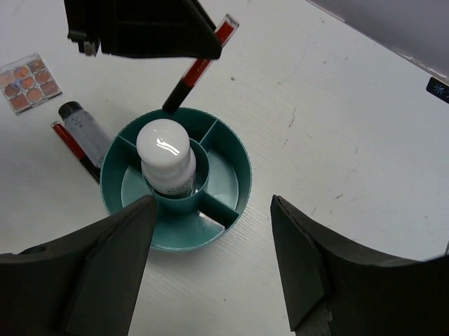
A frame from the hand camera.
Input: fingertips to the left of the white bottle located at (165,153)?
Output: nope
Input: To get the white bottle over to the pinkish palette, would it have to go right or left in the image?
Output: left
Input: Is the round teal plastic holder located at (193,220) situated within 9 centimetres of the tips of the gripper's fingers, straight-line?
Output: nope
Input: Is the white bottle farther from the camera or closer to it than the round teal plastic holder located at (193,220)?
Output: closer
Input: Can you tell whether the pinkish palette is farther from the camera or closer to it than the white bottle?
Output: farther
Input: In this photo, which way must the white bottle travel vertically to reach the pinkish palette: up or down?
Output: up
